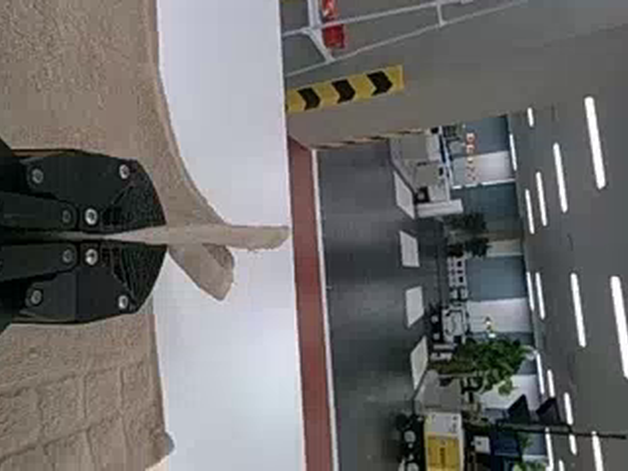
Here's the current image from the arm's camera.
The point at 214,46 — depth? 45.1 centimetres
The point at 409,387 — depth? 595.9 centimetres
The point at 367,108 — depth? 236.9 centimetres
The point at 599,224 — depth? 590.6 centimetres
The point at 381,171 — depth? 582.1 centimetres
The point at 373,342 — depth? 450.9 centimetres
